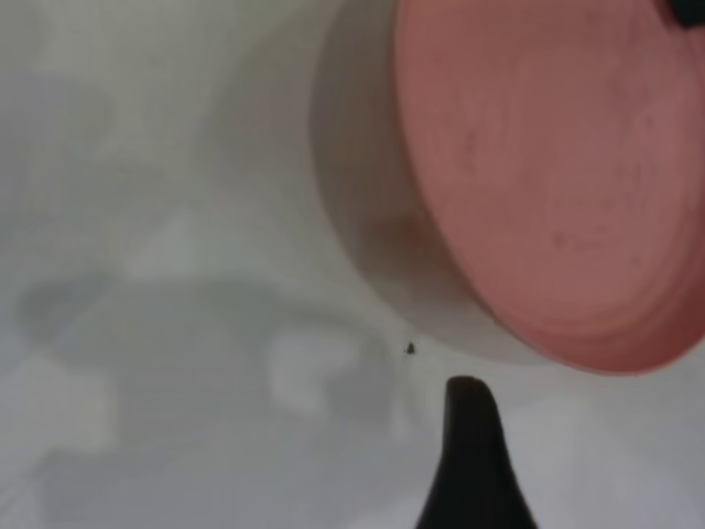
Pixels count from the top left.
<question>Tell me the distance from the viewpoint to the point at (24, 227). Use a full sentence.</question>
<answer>The point at (24, 227) appears at a camera distance of 248mm.</answer>
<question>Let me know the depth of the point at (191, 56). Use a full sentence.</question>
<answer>The z-distance from the camera to the point at (191, 56) is 273mm.</answer>
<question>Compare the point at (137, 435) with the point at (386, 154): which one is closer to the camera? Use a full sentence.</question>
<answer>Looking at the point at (137, 435) and the point at (386, 154), what sits nearer the lens is the point at (137, 435).</answer>
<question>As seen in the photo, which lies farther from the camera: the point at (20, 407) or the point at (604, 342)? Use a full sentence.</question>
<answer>Between the point at (604, 342) and the point at (20, 407), the one that lies farther from the camera is the point at (604, 342).</answer>
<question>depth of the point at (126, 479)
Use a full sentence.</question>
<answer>The depth of the point at (126, 479) is 251mm.</answer>
